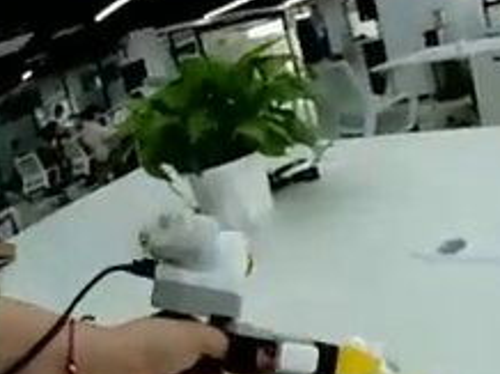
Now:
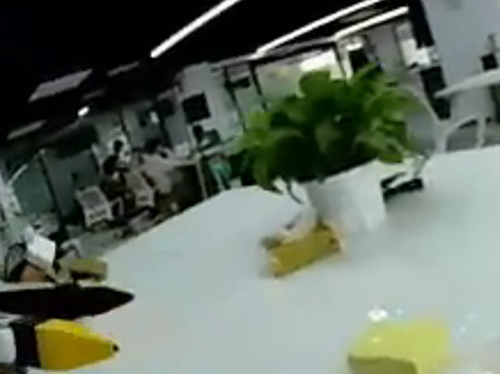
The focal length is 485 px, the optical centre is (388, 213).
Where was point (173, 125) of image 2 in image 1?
[114, 90]
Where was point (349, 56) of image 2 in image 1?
[296, 25]
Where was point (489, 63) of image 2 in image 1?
[431, 39]
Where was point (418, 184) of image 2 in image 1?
[314, 174]
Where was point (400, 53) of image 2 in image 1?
[347, 25]
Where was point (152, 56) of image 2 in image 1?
[96, 19]
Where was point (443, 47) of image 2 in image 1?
[387, 21]
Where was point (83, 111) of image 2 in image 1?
[27, 74]
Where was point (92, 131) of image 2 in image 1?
[36, 95]
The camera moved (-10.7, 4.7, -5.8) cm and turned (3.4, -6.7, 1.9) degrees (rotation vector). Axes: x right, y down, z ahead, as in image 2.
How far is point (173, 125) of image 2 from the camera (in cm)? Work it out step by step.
Match in image 1: (114, 90)
Lens distortion: too large to triangulate
Depth by eye: about 592.7 cm
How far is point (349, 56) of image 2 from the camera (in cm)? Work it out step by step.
Match in image 1: (296, 25)
Lens distortion: too large to triangulate
Depth by eye: about 568.9 cm
